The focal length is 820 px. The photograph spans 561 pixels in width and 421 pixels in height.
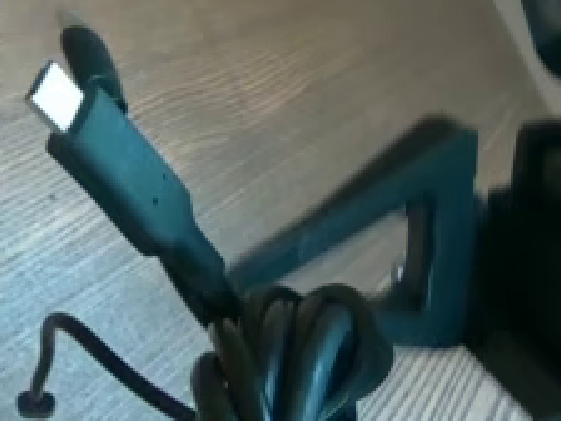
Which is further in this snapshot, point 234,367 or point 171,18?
point 171,18

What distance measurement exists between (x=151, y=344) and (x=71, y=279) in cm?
4.4

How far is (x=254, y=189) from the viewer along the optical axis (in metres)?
0.418

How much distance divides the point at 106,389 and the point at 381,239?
0.242 metres

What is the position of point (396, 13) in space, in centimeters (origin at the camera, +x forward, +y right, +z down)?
(62.7, 8.8, -15.0)

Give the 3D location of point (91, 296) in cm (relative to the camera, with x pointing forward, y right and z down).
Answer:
(31.4, -7.4, 3.4)

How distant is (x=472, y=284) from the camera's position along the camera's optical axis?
0.218m

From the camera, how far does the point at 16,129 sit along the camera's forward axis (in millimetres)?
313

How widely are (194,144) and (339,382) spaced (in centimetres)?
29.1

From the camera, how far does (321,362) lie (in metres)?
0.105

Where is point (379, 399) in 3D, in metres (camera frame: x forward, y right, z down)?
(0.440, 0.053, 0.102)

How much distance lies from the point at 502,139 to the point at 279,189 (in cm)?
34.0

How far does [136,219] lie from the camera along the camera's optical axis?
113 millimetres

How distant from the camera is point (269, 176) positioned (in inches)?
16.96

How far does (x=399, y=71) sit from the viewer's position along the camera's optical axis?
599 millimetres

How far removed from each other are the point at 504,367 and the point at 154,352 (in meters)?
0.161

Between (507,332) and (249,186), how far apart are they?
22.2 centimetres

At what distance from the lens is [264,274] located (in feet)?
0.634

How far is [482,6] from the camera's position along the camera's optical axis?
0.785 metres
